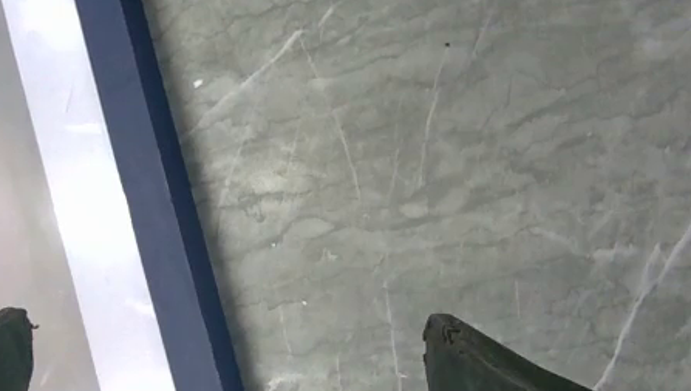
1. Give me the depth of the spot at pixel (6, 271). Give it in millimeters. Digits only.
286
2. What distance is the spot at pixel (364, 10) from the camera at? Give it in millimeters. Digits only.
258
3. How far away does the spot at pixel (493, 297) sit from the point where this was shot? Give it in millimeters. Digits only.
249
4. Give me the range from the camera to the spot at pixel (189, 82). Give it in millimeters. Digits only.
274
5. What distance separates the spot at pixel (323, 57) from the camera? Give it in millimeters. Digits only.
262
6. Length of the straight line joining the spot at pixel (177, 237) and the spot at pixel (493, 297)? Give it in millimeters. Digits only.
121
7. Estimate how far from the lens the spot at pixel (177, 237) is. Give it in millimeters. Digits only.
258
